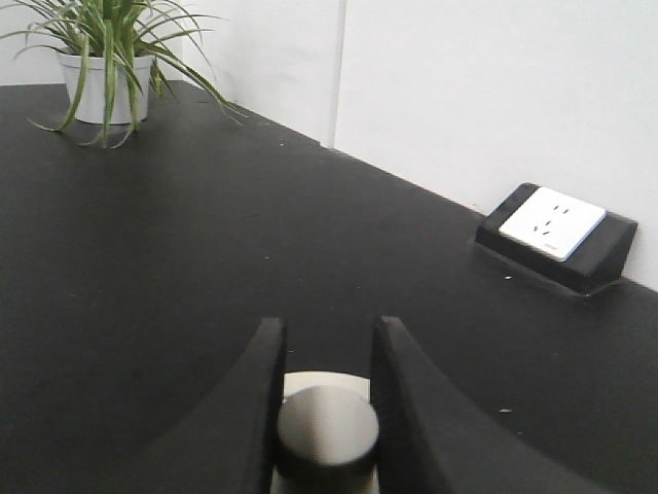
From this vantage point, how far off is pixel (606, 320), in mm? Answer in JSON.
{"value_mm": 511}

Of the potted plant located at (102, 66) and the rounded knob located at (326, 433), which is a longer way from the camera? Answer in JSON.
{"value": "potted plant"}

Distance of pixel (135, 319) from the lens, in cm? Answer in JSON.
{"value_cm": 46}

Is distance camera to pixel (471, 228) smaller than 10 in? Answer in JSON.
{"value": false}

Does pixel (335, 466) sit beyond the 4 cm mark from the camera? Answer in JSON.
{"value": true}

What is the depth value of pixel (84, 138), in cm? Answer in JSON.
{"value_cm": 92}

